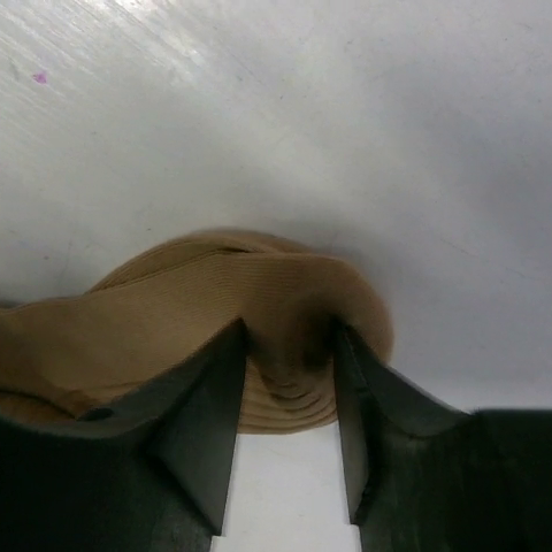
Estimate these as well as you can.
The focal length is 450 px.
How much do the fingers need to go left or right to get in line with the tan-brown soft fabric sock at (74, 353)?
1) 80 millimetres left 2) 80 millimetres right
1) 80 millimetres left
